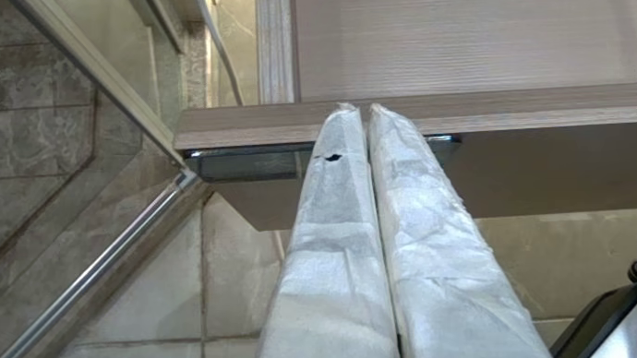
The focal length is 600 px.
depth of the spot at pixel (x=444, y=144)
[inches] 6
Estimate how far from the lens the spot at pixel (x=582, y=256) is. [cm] 49
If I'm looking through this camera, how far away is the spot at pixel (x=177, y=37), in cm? 48
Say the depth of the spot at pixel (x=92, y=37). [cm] 29
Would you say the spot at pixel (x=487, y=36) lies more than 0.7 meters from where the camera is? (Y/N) N
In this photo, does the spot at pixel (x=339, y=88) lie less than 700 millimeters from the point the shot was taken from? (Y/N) Y
